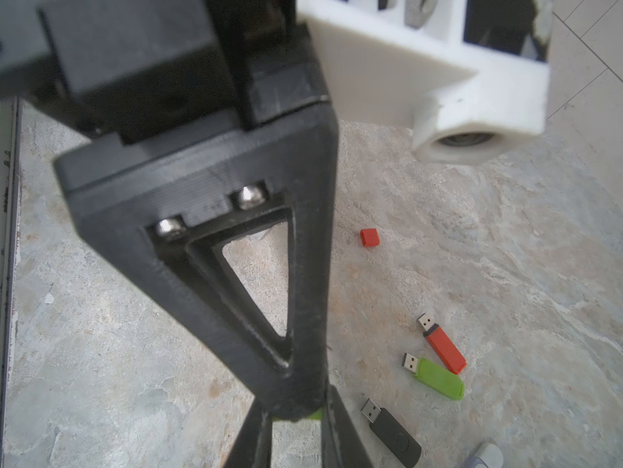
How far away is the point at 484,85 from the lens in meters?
0.072

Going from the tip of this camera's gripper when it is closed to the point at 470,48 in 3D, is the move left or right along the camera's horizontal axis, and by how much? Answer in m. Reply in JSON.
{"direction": "right", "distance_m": 0.045}

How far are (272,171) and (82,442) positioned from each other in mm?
234

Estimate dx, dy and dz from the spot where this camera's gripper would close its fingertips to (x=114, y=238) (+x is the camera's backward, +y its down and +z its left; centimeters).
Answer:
(3.4, -5.4, 4.1)

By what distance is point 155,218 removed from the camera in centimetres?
5.9

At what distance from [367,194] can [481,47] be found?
0.248 meters

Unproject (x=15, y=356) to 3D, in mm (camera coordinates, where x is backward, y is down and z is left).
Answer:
(-175, 83, 219)

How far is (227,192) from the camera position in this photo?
6.1 cm

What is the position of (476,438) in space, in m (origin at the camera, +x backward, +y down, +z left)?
(-0.228, 0.165, -0.143)

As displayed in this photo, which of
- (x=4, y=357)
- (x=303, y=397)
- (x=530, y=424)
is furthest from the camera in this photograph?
(x=530, y=424)

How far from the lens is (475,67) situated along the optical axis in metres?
0.070

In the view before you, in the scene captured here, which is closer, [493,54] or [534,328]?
[493,54]

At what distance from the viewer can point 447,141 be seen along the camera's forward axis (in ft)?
0.266

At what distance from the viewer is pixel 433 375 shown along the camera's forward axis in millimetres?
234

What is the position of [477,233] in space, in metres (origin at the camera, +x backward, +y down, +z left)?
(-0.330, 0.000, -0.198)

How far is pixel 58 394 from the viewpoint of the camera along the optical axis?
17.2 cm

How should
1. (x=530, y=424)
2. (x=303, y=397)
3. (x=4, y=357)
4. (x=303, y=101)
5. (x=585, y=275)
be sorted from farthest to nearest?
(x=585, y=275), (x=530, y=424), (x=4, y=357), (x=303, y=397), (x=303, y=101)

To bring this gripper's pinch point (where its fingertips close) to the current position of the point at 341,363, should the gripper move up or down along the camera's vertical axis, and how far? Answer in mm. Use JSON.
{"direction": "down", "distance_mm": 51}

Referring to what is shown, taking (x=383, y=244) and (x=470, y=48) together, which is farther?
(x=383, y=244)

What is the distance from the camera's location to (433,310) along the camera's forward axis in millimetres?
272

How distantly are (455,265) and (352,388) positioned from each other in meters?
0.173

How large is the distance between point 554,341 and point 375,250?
20.7 centimetres

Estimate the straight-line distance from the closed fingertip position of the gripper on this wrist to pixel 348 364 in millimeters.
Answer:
151

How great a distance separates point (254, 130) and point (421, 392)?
0.258 meters

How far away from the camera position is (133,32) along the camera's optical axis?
0.145 feet

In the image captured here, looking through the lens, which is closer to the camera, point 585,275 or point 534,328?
point 534,328

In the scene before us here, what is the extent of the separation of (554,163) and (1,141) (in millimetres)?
679
